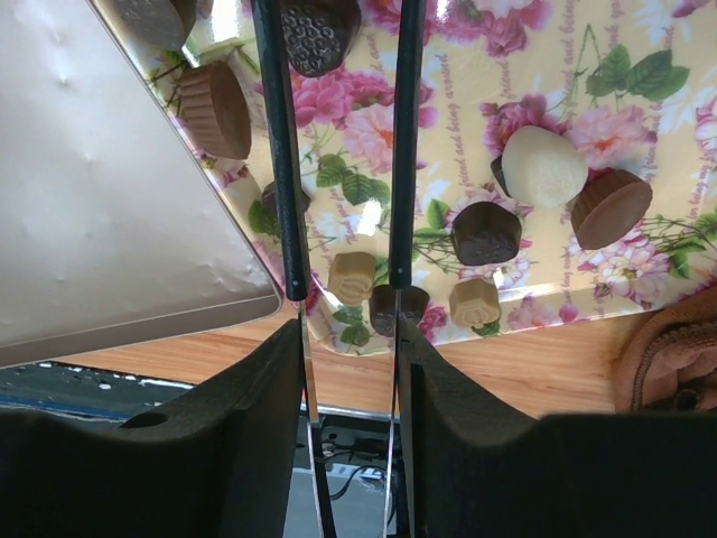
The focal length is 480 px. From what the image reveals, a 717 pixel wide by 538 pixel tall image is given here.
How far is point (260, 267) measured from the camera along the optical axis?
259 mm

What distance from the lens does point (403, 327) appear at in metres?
0.133

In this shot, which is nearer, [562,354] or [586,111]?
[586,111]

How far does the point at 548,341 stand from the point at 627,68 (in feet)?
0.579

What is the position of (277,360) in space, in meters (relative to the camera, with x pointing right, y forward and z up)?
(-0.018, 0.105, -0.020)

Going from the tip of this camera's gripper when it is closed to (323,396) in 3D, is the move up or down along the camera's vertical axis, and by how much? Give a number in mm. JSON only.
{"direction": "down", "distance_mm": 76}

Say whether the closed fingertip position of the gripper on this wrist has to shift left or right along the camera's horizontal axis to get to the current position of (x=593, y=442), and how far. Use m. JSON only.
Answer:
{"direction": "right", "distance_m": 0.018}

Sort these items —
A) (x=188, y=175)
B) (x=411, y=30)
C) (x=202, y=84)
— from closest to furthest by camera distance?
1. (x=411, y=30)
2. (x=202, y=84)
3. (x=188, y=175)

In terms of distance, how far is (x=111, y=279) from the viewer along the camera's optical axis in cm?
27.1

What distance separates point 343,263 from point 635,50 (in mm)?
151

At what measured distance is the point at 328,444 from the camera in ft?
1.361

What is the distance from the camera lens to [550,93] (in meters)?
0.180

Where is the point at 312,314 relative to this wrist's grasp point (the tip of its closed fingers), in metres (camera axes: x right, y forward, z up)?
(-0.023, 0.121, -0.007)

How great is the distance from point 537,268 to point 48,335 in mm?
305

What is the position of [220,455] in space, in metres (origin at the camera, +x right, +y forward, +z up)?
(-0.018, 0.063, -0.024)

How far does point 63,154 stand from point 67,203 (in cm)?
2.9

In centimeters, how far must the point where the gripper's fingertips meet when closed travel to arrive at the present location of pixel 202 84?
9.9

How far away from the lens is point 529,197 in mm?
192

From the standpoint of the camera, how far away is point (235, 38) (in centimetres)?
17.2

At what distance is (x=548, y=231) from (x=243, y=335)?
0.634ft

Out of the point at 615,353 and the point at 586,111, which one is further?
the point at 615,353

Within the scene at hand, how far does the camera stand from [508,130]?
19.2cm

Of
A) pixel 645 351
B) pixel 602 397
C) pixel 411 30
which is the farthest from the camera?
pixel 602 397

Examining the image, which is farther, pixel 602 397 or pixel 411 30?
pixel 602 397

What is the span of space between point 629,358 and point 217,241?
23.6 centimetres

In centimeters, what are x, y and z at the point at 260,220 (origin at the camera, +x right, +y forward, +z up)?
(-4.6, 22.6, 2.3)

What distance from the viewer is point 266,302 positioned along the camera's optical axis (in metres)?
0.276
